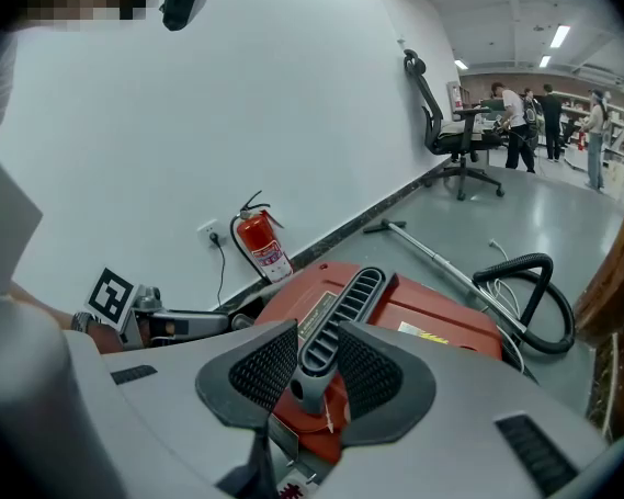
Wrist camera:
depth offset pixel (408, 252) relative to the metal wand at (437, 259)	16.9 cm
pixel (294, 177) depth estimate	72.3 cm
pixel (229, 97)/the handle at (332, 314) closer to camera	the handle at (332, 314)
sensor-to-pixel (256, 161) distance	61.4 cm
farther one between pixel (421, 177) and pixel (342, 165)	pixel (421, 177)
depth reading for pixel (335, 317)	12.9 cm
